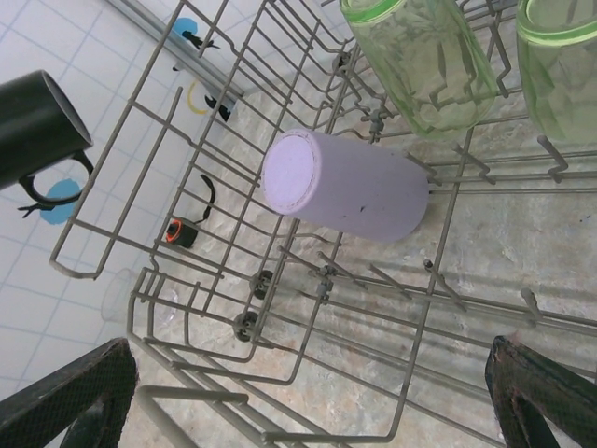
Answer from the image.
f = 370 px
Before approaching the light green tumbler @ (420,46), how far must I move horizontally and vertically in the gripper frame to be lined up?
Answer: The gripper should go 3.0 in right and 2.9 in up.
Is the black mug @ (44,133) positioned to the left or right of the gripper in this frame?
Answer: Left!
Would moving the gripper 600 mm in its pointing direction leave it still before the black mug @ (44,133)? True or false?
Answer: False
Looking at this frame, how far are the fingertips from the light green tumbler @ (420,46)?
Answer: That's about 9.1 in.
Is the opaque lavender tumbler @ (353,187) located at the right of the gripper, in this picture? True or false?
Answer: True
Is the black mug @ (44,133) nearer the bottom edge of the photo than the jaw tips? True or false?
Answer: False.
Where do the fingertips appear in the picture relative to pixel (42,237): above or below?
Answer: In the picture, the fingertips are below pixel (42,237).
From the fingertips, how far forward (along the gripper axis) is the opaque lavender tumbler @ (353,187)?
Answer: Something like 6.7 in.
